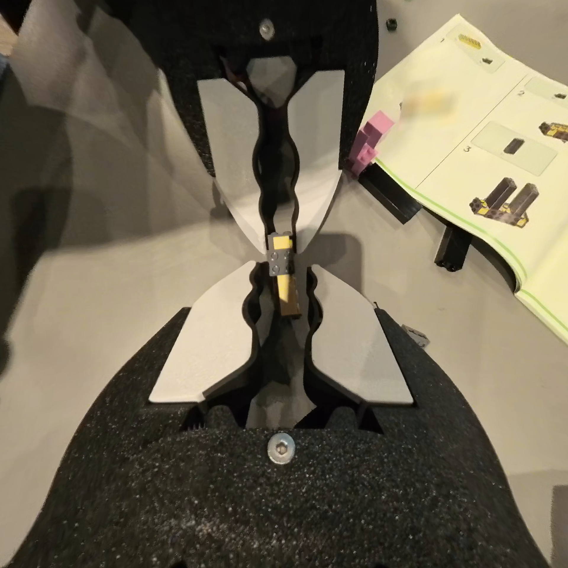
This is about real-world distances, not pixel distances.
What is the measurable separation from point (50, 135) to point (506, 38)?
0.392m

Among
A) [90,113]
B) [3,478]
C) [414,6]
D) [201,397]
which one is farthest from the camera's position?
[414,6]

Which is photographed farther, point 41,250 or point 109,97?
point 109,97

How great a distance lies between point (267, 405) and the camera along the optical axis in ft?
0.489

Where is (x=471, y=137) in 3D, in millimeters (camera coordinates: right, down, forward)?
(151, -118, 192)

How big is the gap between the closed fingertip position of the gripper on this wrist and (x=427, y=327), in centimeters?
11.0

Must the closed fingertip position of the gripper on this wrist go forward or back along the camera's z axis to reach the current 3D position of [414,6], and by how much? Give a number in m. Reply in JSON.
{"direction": "forward", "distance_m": 0.073}

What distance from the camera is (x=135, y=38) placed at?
0.187 metres

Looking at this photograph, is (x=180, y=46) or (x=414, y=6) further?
(x=414, y=6)

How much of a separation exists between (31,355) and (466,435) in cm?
21.3

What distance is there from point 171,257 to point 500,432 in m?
0.248

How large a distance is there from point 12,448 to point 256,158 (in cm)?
21.0

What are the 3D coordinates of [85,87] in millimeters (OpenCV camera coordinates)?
(-147, -145, 176)

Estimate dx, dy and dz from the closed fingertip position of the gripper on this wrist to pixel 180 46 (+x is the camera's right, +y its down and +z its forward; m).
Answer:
(-0.044, -0.092, -0.042)

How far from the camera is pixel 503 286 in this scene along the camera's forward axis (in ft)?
0.580

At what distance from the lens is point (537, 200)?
0.173m

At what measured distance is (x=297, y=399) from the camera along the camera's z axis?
5.95 inches

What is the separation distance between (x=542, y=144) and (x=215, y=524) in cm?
29.9

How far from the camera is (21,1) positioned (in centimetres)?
25.6

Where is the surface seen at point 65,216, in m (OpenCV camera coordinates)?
(-0.146, -0.045, 0.159)

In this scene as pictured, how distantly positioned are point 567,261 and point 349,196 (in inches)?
6.83

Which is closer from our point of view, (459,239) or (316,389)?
(316,389)

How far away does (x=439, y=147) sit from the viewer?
190mm

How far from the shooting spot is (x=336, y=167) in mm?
126

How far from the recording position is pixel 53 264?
153mm

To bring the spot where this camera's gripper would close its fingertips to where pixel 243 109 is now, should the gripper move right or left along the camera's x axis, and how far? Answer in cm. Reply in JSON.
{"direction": "left", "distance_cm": 1.9}

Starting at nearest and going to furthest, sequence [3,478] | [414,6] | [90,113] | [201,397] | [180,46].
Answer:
[201,397] < [180,46] < [3,478] < [90,113] < [414,6]
